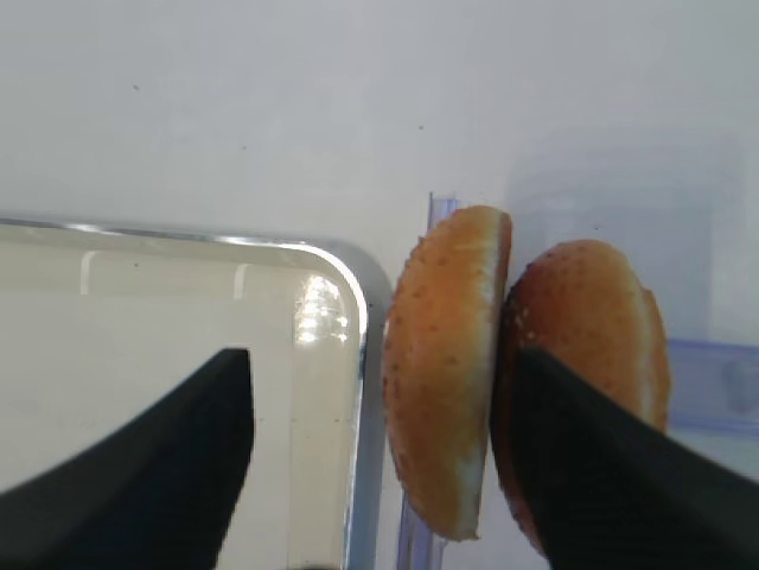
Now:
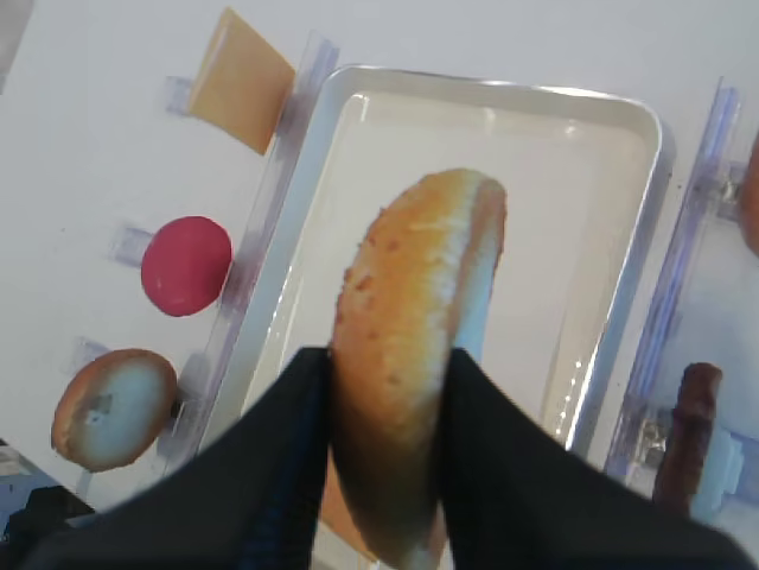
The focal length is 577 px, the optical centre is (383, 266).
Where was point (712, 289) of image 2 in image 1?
hidden
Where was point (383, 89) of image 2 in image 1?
out of view
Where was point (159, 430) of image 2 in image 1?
out of view
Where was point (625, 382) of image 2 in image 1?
out of view
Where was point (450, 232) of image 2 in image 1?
moved
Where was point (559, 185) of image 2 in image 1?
hidden
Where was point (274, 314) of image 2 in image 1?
out of view
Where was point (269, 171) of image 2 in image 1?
out of view
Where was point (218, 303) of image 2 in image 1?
out of view
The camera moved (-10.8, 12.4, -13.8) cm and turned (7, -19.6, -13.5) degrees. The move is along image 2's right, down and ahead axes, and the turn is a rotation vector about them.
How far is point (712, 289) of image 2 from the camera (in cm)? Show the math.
In image 1: hidden, so can't triangulate
Depth ≈ 33.8 cm
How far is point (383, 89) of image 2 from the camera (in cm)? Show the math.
In image 1: out of view, so can't triangulate
Depth ≈ 45.7 cm
